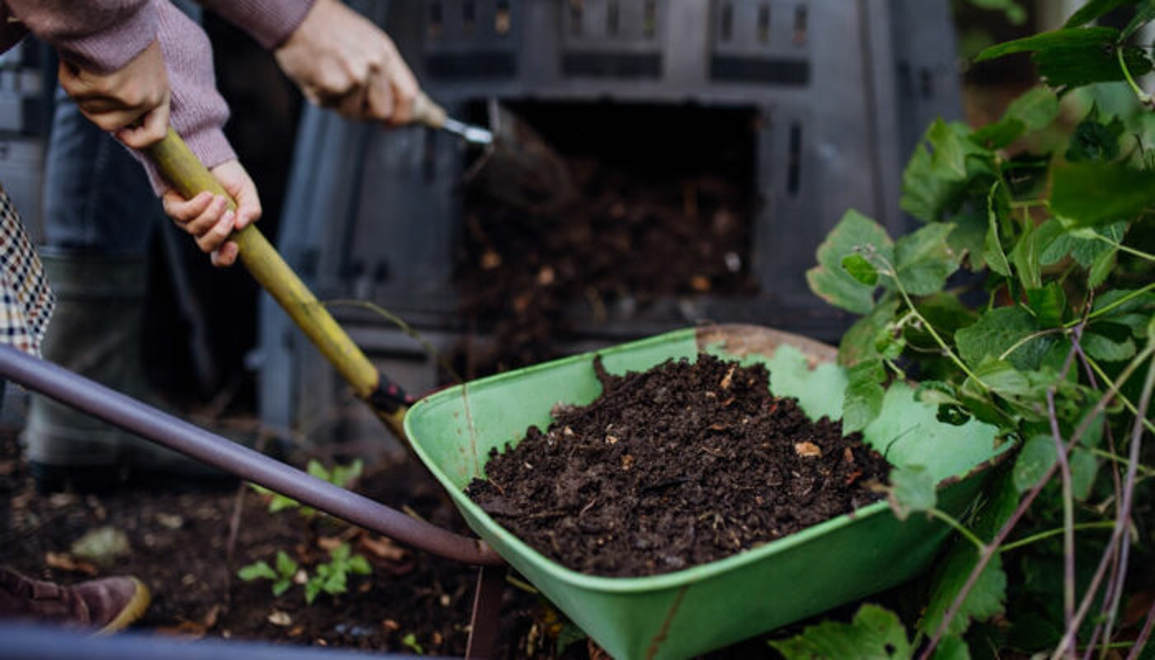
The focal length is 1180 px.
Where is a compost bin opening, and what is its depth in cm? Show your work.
Pixel: (609, 226)
Opposite edges: (457, 355), (761, 117)
Size in the image = √((761 − 457)² + (355 − 117)²) = 386 px
Real size ≈ 47.7 cm
Depth = focal length × real size ÷ size in the image = 1180 × 47.7 ÷ 386 = 145.8 cm
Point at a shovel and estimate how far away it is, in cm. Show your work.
Pixel: (505, 157)
Opposite edges: (418, 96), (568, 200)
Size in the image = √((568 − 418)² + (200 − 96)²) = 183 px
Real size ≈ 21.8 cm
Depth = focal length × real size ÷ size in the image = 1180 × 21.8 ÷ 183 = 140.6 cm
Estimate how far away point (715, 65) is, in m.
1.434
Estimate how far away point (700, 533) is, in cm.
85.0
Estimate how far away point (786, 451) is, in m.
0.939
